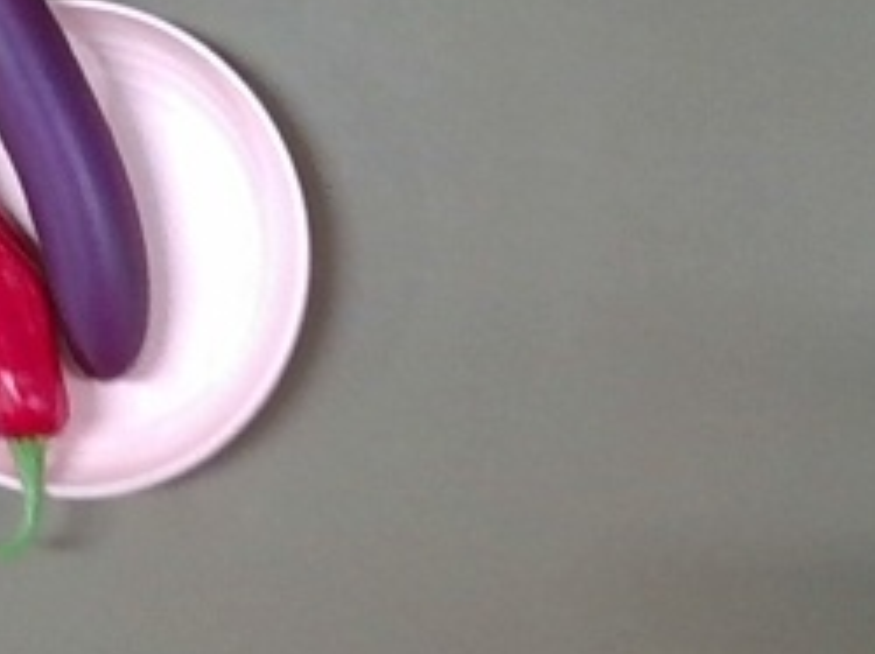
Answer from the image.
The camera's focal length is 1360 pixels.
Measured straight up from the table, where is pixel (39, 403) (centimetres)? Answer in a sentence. It's 3.9 centimetres up.
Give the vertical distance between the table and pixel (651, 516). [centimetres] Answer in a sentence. It's 0.0 centimetres up.
